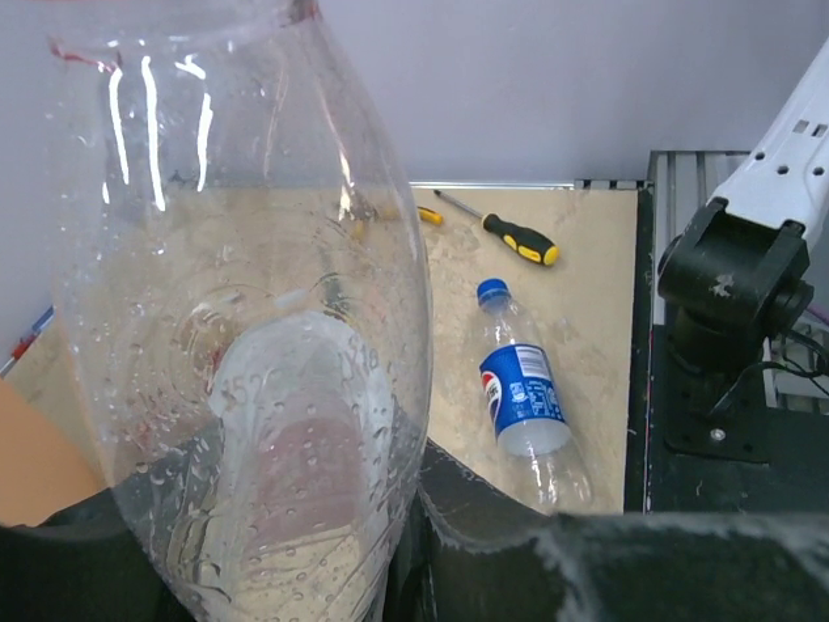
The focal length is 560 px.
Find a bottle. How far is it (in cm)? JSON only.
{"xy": [533, 432], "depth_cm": 42.1}
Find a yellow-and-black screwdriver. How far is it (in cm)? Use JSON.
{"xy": [525, 241], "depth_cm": 60.2}
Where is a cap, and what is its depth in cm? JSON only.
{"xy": [491, 287], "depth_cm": 54.3}
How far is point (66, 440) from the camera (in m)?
0.509
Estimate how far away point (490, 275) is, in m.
0.614
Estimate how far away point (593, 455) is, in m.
0.454
